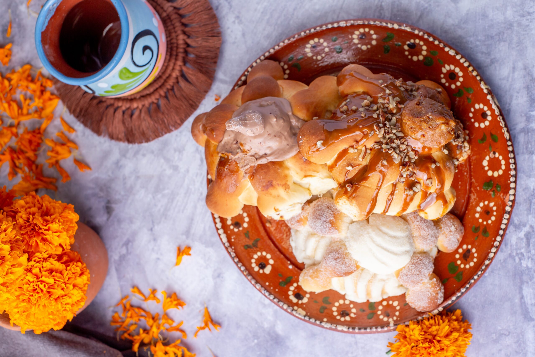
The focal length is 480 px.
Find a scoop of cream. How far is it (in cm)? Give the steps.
Location: (261, 132)
Endpoints: (219, 151), (296, 117)
Size in pixels = sqrt((296 - 219)^2 + (151 - 117)^2) = 84 px
Real size: about 6.6 cm
Depth = focal length * real size / size in pixels = 480 * 6.6 / 84 = 37.7 cm
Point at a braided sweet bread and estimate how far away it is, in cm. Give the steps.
Location: (387, 146)
Endpoints: (333, 112), (455, 192)
Size in pixels = sqrt((455 - 333)^2 + (192 - 112)^2) = 146 px
Real size: about 11.0 cm
Depth = focal length * real size / size in pixels = 480 * 11.0 / 146 = 36.2 cm
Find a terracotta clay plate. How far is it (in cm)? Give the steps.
Location: (470, 175)
Endpoints: (325, 325), (440, 40)
Size in pixels = sqrt((440 - 325)^2 + (325 - 40)^2) = 307 px
Real size: about 27.5 cm
Depth = focal length * real size / size in pixels = 480 * 27.5 / 307 = 43.0 cm
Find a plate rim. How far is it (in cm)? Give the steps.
Location: (511, 170)
Endpoints: (381, 330), (402, 22)
Size in pixels = sqrt((402 - 381)^2 + (330 - 22)^2) = 309 px
Real size: about 27.2 cm
Depth = focal length * real size / size in pixels = 480 * 27.2 / 309 = 42.3 cm
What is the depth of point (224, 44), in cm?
48.7
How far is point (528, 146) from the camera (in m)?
0.448
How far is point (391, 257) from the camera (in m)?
0.411
